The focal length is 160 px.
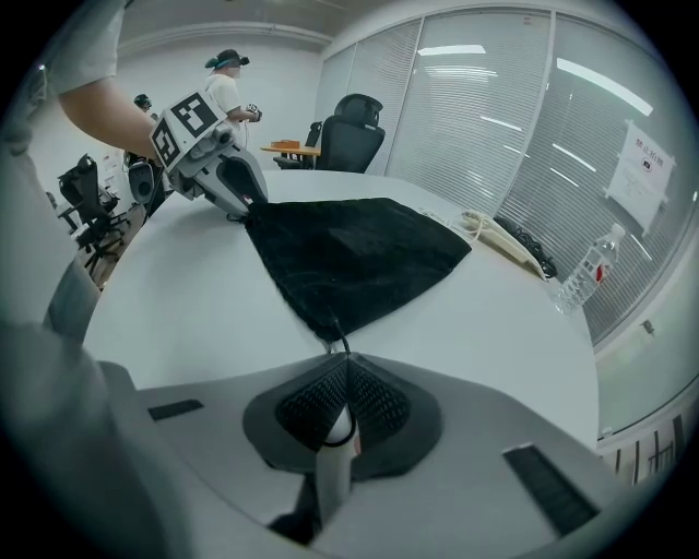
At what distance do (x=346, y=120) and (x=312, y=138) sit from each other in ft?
7.11

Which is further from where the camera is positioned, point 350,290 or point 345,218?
point 345,218

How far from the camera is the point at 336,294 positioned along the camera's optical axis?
142 millimetres

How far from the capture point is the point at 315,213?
0.822ft

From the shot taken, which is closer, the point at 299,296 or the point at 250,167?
the point at 299,296

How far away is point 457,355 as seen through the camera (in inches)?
4.86

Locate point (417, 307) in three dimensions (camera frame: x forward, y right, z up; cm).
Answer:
(15.8, 6.8, -3.3)

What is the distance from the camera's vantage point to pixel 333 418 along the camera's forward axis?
8.2cm

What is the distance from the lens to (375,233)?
0.791 ft

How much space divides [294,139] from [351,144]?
2.67 metres

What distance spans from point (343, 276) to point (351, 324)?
0.172 feet

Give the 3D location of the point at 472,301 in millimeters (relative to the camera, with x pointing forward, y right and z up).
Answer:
(179, 153, -35)

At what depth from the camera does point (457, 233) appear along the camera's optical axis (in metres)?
0.35

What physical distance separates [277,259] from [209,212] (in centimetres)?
20.6

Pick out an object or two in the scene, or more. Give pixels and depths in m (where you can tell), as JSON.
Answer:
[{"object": "office chair", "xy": [356, 130], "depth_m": 0.728}, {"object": "plastic bottle", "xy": [587, 275]}]

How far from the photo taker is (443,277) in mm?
198

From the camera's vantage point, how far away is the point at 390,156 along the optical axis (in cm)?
139.1
